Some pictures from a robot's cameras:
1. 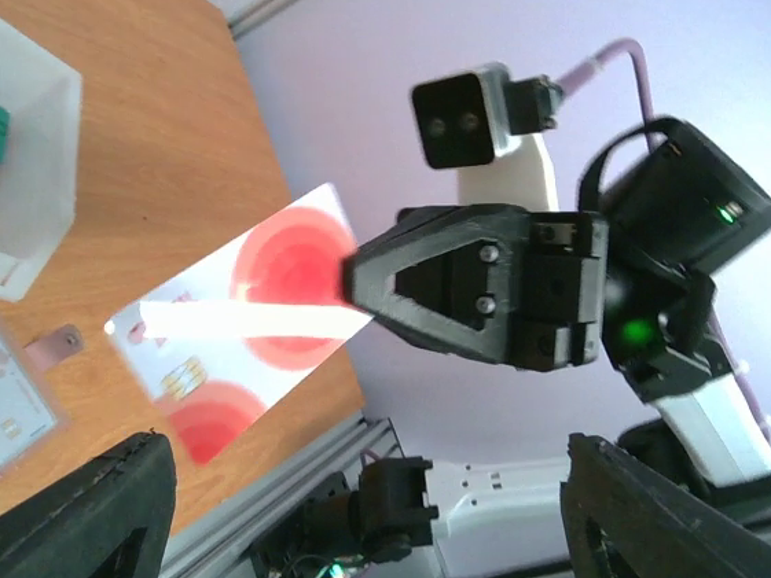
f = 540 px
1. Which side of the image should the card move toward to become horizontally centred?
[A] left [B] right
B
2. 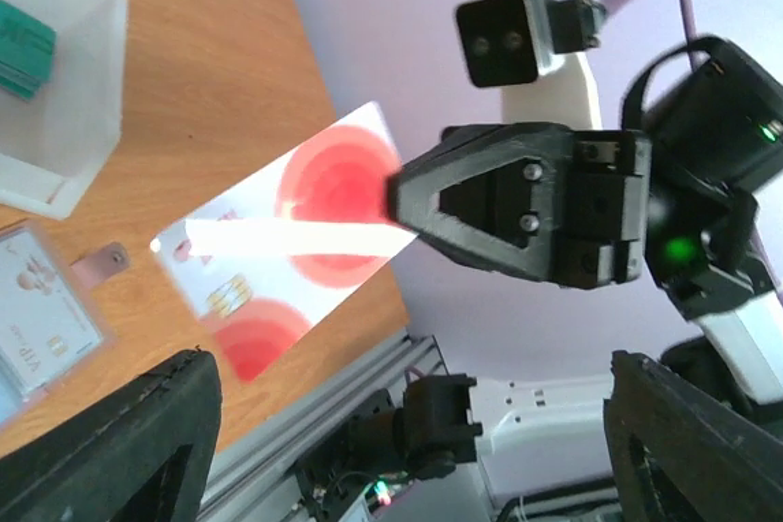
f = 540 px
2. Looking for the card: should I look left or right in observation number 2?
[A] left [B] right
A
